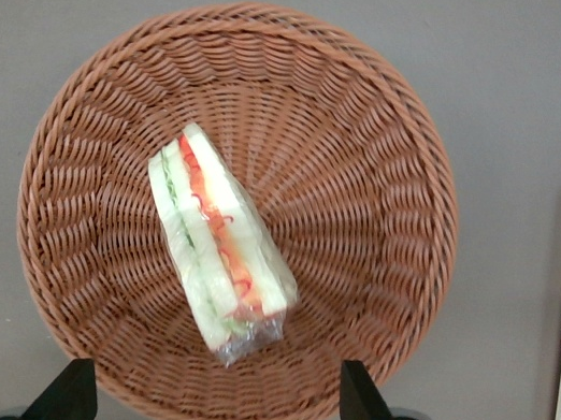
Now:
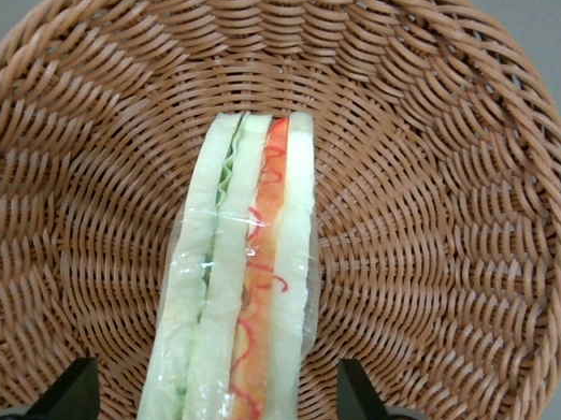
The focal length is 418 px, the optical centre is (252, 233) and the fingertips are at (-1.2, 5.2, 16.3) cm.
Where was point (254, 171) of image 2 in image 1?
[183, 174]
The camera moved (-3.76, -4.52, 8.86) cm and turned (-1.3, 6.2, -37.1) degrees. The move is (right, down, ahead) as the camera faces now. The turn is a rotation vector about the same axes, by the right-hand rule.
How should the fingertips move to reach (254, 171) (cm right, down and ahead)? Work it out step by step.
Match in image 1: (183, 174)
Lens distortion: small
Without the rotation = (183, 174) rotated by (1.3, -6.2, 37.1) degrees = (193, 119)
Shift in x = 193 - 254 = -61 px
Pixels from centre = 193 - 252 = -59 px
Depth = (focal length * move right - pixels from centre * move ahead) / shift = (418 * (-3.76) - (-59) * 8.86) / (-61) = (-1571.68 - (-522.74)) / (-61) = -1048.94 / (-61) = 17.2 cm
Right of the camera = (x - centre x) * depth / focal length = (254 - 252) * 17.2 / 418 = 0.1 cm
Down from the camera = (y - centre y) * depth / focal length = (171 - 233) * 17.2 / 418 = -2.6 cm
Offset = (right, down, depth) - fingertips = (0.1, -2.6, 17.2) - (-1.2, 5.2, 16.3) = (1.3, -7.8, 0.9) cm
Would the fingertips close on that exact spot? no
